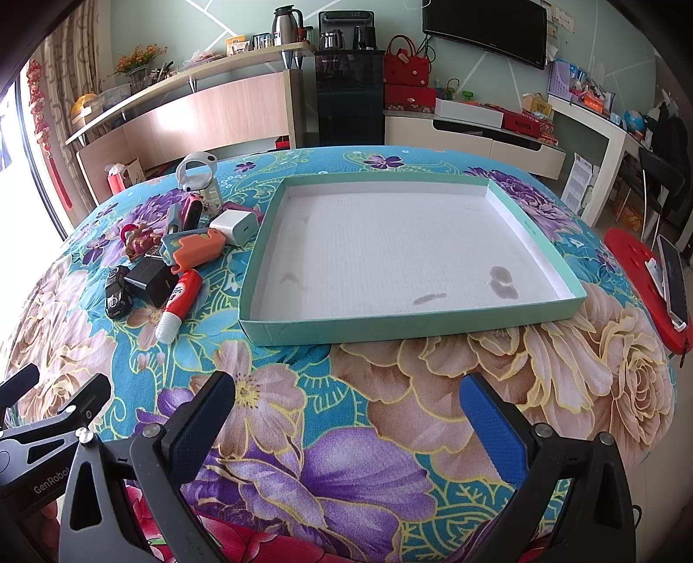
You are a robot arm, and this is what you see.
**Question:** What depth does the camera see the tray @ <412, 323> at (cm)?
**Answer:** The camera is 17.1 cm from the tray @ <412, 323>.

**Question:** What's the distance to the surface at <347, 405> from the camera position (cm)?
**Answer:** Close to 15.8 cm.

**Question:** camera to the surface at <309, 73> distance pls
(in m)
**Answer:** Estimated at 1.098 m.

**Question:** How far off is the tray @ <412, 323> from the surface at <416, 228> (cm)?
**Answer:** Roughly 14.5 cm.

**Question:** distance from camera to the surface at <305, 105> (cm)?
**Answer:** Around 128.3 cm.

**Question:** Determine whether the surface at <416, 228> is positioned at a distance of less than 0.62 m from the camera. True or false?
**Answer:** true

